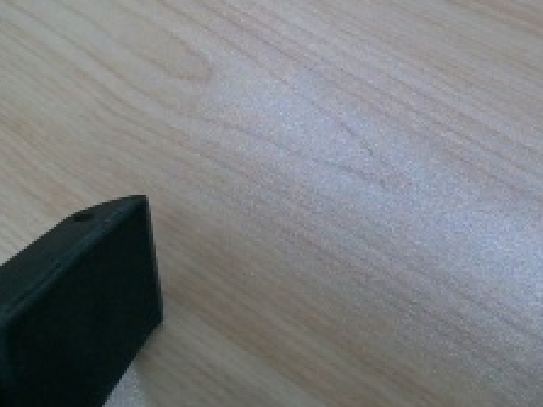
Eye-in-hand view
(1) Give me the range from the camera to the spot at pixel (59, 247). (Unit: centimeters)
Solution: roughly 7.3 cm
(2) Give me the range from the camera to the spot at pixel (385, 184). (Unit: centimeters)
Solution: roughly 10.5 cm
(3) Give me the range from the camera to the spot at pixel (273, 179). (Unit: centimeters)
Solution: roughly 11.0 cm
